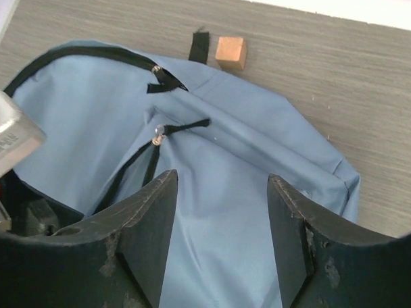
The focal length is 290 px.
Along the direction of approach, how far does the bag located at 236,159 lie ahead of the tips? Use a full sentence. To be level with the bag located at 236,159, the gripper must still advance 8.4 cm.
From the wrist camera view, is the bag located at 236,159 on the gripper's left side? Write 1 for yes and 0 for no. 0
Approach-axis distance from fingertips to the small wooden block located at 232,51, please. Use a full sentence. The fingertips would come level with the small wooden block located at 232,51 after a forward move of 22.8 cm.
